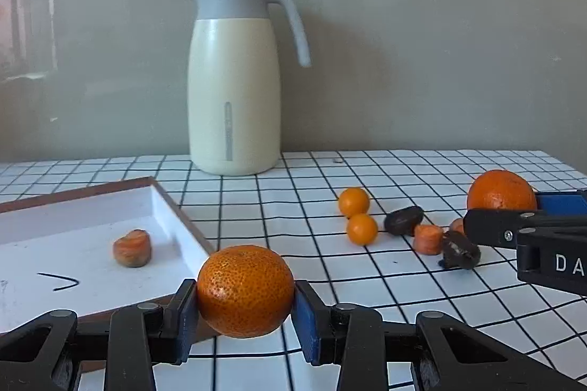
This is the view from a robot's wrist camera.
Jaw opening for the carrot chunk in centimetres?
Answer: 3.6
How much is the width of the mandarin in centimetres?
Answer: 3.5
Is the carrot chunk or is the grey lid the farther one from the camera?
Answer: grey lid
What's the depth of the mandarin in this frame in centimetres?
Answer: 13.2
